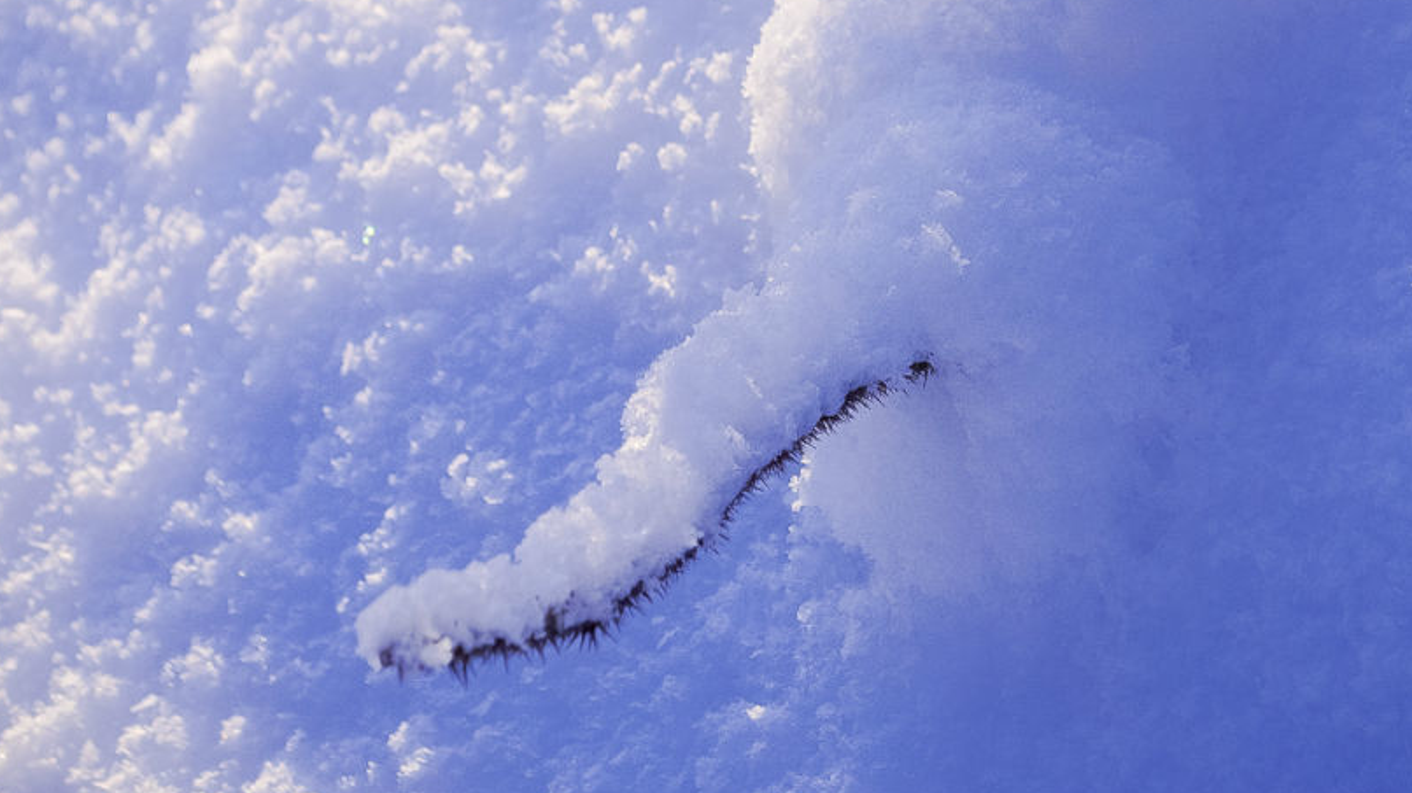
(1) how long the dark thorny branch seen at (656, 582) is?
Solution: 7.3 centimeters.
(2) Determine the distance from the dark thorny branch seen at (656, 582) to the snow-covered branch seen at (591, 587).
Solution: 1.5 centimeters.
